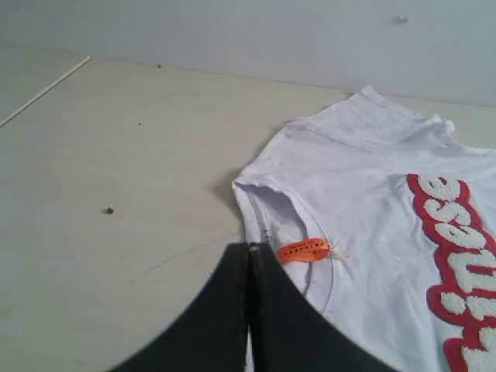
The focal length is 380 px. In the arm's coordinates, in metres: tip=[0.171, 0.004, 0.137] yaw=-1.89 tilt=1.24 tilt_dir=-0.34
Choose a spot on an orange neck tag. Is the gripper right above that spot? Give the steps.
Orange neck tag: at (304, 249)
Spot straight below the gripper: below the image
Gap right in the image ≈ 0.061 m
Gap up in the image ≈ 0.142 m
Image right, in the arm's axes = (cos(yaw), sin(yaw)) = (cos(-1.89), sin(-1.89)) = (-0.314, -0.949)
Image up, in the arm's axes = (-sin(yaw), cos(yaw)) = (0.949, -0.314)
Move = gap right × image right + gap up × image up = 0.061 × (-0.314, -0.949) + 0.142 × (0.949, -0.314) = (0.116, -0.102) m
Goal = tip + move = (0.171, 0.004) + (0.116, -0.102) = (0.287, -0.098) m
Distance to move = √(0.116² + (-0.102)²) = 0.154 m
Lined up (within 0.02 m)? 0.154 ≥ 0.02, so no
